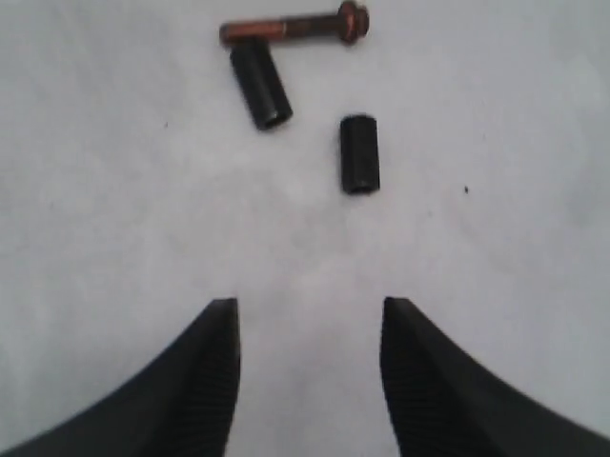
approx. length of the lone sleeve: 3.8 centimeters.
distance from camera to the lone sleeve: 22.1 centimeters.
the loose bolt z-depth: 22.3 centimeters.
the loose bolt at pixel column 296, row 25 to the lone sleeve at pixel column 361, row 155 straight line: 6.9 centimeters.
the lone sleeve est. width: 1.8 centimeters.
